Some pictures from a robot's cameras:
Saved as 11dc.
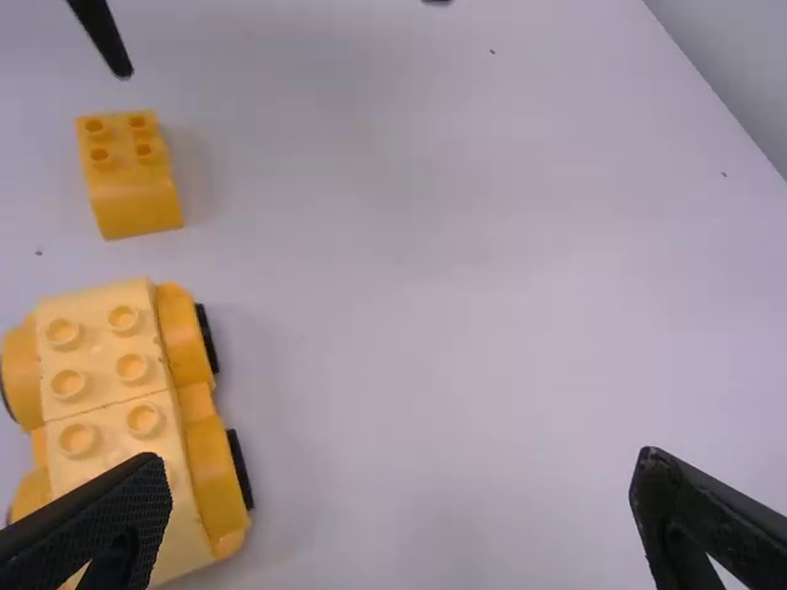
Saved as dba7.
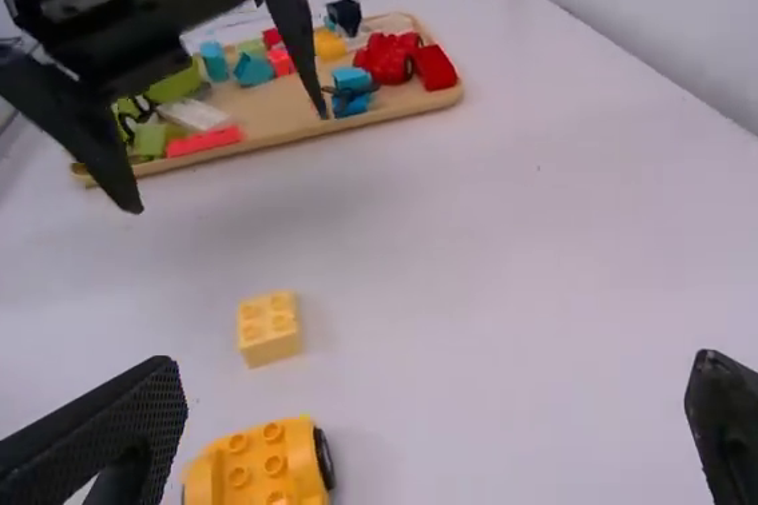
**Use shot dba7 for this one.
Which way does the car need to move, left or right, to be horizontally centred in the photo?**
right

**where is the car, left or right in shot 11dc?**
left

